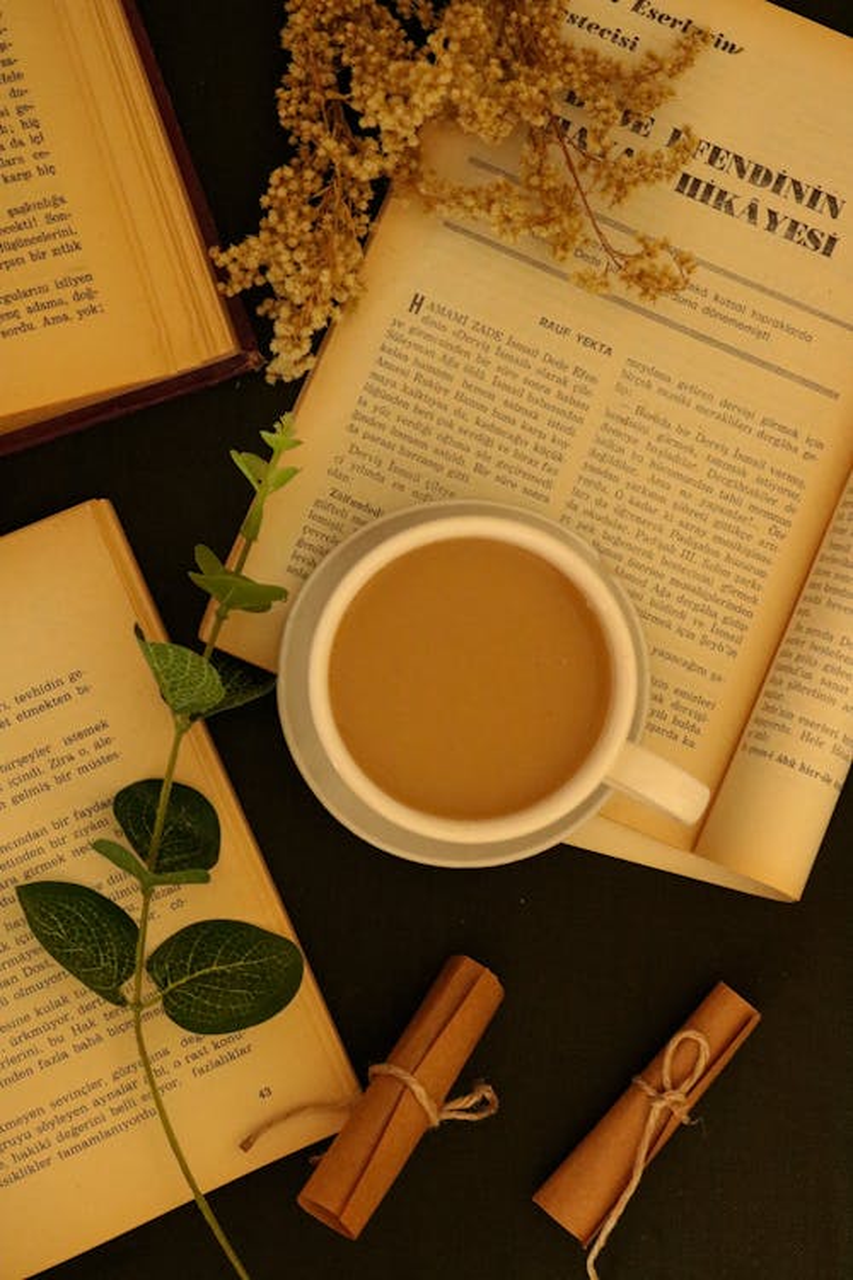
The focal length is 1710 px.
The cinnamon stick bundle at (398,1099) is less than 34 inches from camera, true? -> Yes
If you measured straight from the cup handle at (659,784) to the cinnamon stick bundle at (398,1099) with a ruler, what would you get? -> 5 inches
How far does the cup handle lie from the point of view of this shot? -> 19 inches
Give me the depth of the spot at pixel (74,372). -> 20 inches
